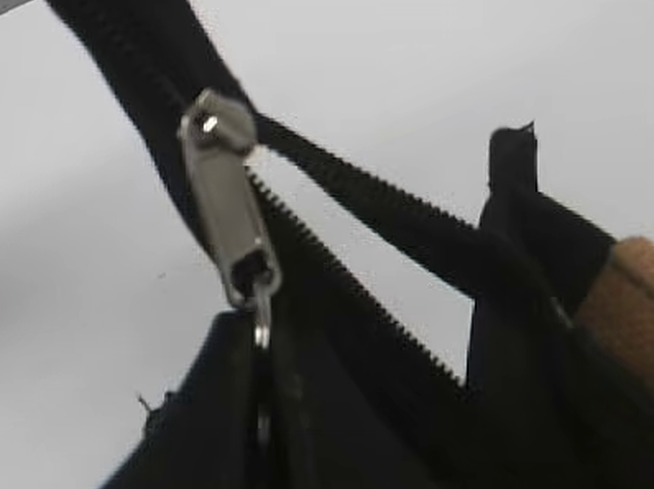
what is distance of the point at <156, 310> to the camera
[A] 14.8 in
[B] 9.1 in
[A] 14.8 in
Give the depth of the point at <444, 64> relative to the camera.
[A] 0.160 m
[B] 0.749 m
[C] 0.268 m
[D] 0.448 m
[D] 0.448 m
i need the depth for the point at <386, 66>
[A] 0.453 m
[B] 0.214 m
[A] 0.453 m
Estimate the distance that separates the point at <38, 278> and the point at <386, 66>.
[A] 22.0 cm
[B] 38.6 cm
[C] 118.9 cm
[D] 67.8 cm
[A] 22.0 cm
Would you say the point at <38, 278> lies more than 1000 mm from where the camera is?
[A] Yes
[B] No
[B] No
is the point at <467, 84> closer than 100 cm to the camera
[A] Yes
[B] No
[A] Yes
